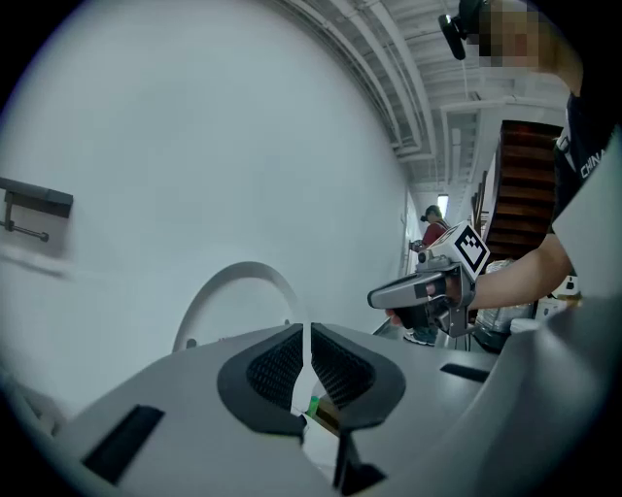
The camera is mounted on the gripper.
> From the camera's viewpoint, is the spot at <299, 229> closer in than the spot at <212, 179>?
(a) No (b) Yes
a
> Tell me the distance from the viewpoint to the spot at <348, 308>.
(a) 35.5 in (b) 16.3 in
a
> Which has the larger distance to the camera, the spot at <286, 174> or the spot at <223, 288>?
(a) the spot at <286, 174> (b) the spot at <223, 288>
a
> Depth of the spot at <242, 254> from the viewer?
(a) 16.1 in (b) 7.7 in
a
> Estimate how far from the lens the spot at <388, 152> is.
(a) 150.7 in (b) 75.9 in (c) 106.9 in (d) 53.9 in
d
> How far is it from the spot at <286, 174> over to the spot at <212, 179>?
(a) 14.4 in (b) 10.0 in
b
